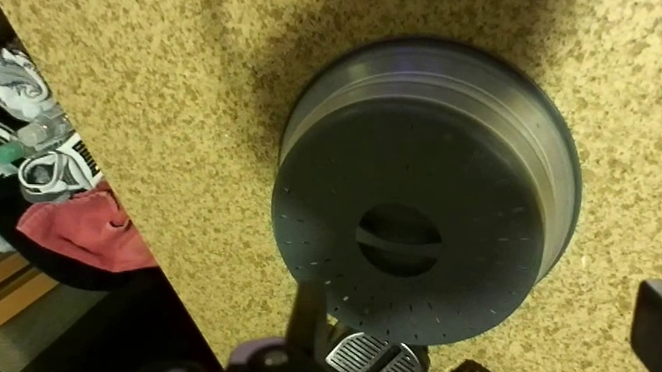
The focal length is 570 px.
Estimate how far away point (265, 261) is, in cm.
58.7
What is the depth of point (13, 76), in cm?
72.3
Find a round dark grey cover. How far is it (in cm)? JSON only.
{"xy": [414, 145], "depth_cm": 38.4}
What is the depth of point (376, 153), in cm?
39.4
